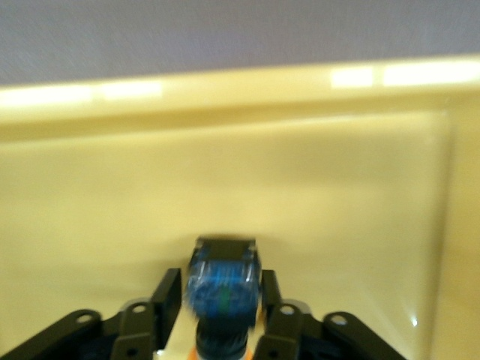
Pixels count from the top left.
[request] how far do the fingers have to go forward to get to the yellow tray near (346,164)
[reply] To be level with the yellow tray, the gripper must still advance 0.9 centimetres.
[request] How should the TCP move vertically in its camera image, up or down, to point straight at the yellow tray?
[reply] To aim directly at the yellow tray, the end effector must shift, in its own camera frame, up.
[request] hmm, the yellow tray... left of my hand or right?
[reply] Relative to the end effector, the yellow tray falls on the right.
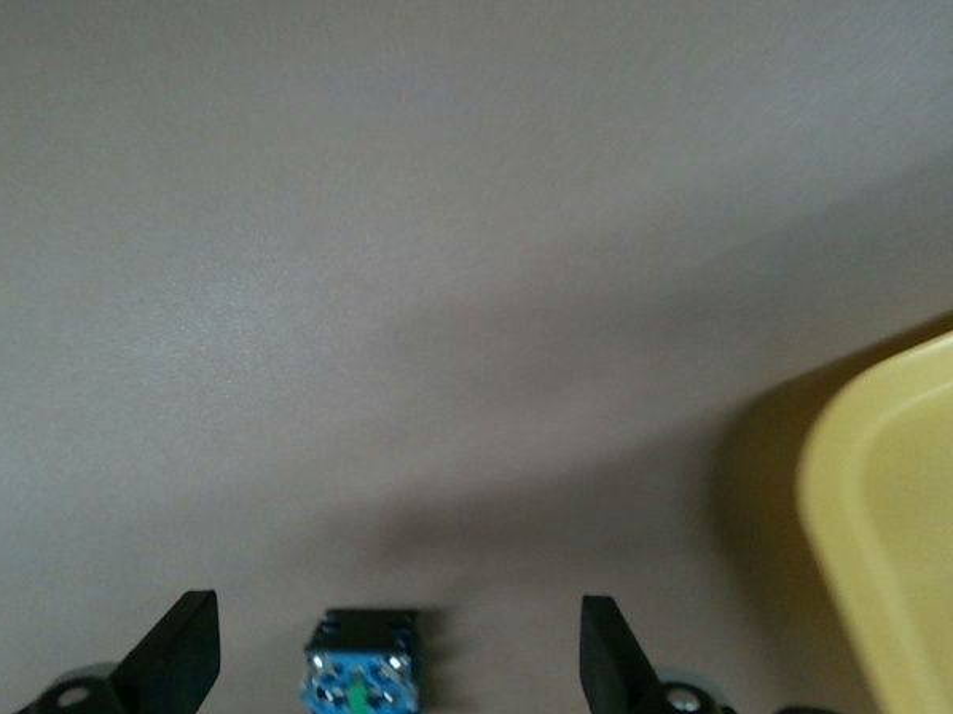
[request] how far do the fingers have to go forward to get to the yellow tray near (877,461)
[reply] To be level with the yellow tray, the gripper must still advance 3.0 centimetres.
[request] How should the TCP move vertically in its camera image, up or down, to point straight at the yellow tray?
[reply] To aim directly at the yellow tray, the end effector must shift, in its own camera frame, up.
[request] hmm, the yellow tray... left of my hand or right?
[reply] Relative to the end effector, the yellow tray falls on the right.
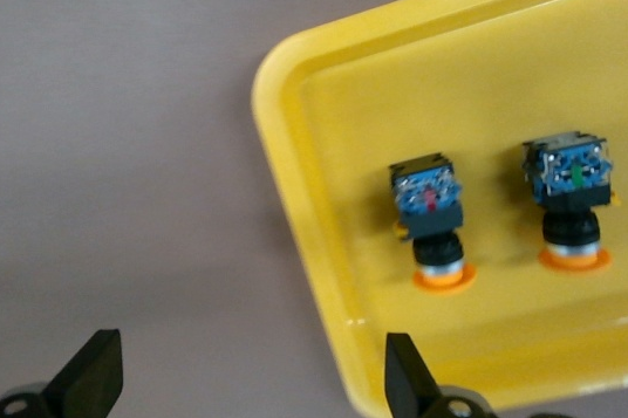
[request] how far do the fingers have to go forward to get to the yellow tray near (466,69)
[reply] To be level with the yellow tray, the gripper must still advance 10.6 centimetres.
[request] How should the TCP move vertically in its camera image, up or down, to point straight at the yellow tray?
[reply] To aim directly at the yellow tray, the end effector must shift, in its own camera frame, up.
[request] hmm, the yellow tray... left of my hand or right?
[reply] Relative to the end effector, the yellow tray falls on the right.
